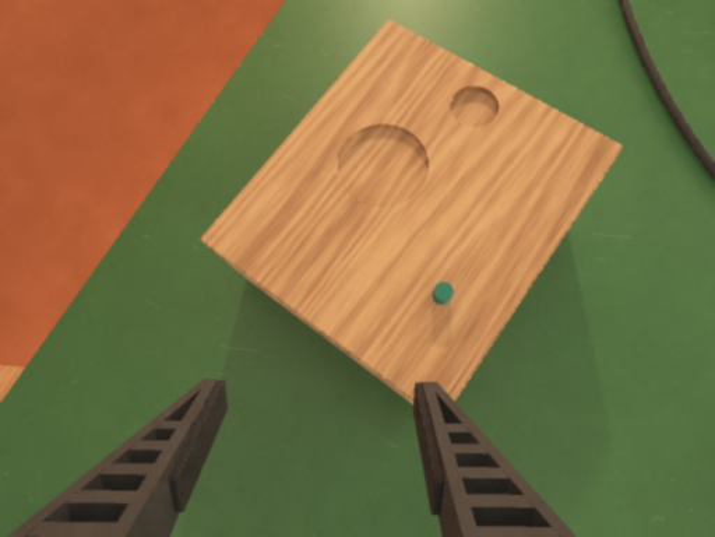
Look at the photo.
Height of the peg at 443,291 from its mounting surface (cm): 0.8
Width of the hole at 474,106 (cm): 2.2
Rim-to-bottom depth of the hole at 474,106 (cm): 0.4
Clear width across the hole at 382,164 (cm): 4.1
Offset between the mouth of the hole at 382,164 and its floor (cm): 0.3
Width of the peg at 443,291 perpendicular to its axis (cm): 0.8
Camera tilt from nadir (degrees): 16
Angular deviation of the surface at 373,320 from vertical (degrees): 90
